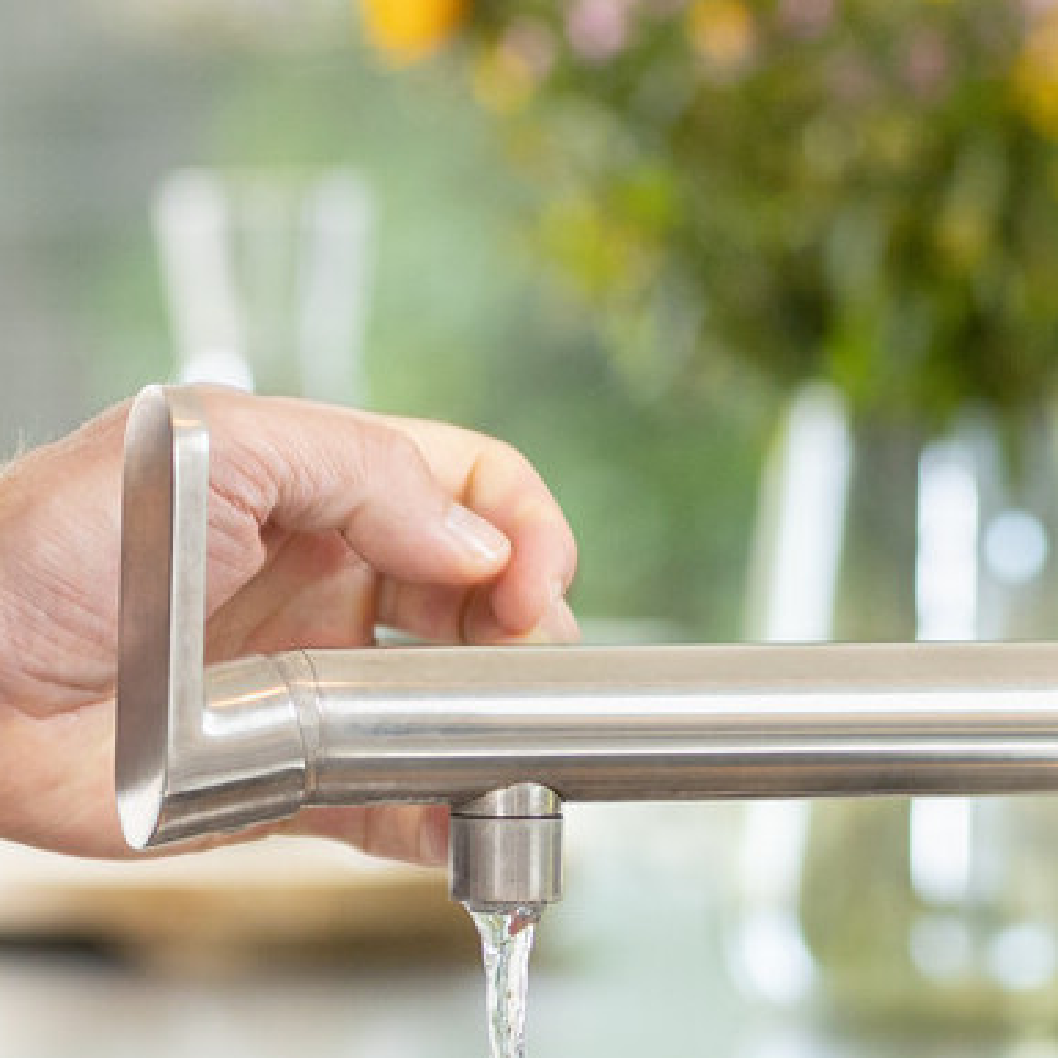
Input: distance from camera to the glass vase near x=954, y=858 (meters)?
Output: about 2.01 metres
